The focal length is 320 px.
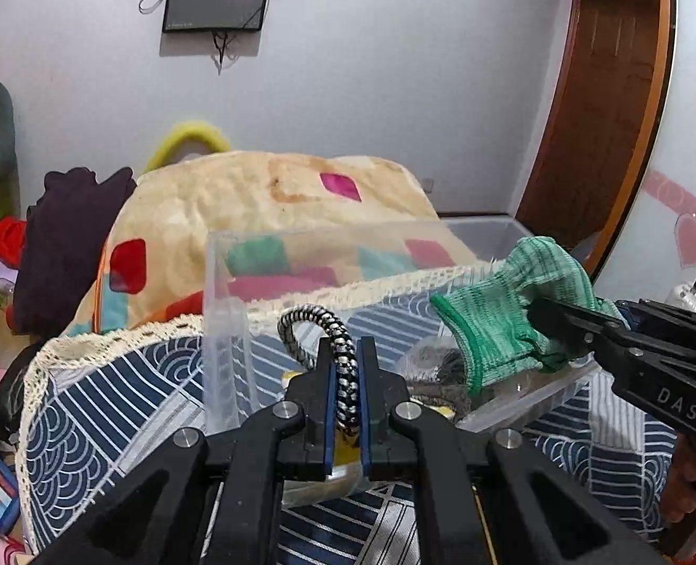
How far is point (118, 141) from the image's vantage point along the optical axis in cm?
100.6

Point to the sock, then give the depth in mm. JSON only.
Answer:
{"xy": [501, 310], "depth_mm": 152}

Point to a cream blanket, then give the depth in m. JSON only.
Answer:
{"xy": [254, 200], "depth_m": 0.559}

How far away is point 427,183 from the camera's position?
70.31 inches

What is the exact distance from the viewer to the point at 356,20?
1065 millimetres

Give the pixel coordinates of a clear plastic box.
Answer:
(222, 284)

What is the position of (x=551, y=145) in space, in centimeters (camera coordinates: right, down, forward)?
(138.0, -90.5, 173.1)

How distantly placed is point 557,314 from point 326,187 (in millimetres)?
579

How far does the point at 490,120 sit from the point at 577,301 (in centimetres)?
195.4

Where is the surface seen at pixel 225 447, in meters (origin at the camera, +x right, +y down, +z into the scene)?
(-0.031, 0.042, 0.071)

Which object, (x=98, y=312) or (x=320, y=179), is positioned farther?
(x=320, y=179)

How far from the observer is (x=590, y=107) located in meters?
1.363

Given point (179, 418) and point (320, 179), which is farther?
point (320, 179)

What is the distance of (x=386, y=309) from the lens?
0.870ft

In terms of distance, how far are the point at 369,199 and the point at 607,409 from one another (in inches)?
23.62

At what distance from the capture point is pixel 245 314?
0.239 m

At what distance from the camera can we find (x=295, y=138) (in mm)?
1340

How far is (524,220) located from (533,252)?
2.326m

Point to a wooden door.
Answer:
(607, 100)

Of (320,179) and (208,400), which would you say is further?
(320,179)

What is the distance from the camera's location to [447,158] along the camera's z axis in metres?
1.721
